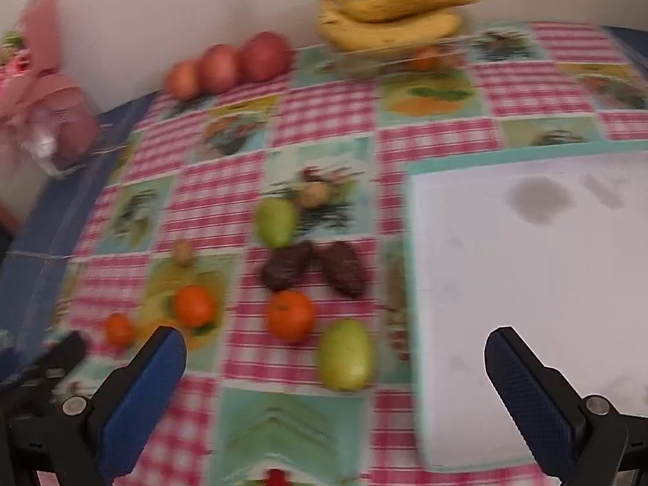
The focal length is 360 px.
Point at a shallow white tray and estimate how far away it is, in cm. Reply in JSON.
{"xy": [597, 249], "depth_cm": 22.6}
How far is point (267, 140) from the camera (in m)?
0.401
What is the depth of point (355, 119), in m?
0.377
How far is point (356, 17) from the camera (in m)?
0.387
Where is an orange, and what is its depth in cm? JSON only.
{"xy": [291, 312], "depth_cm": 24.3}
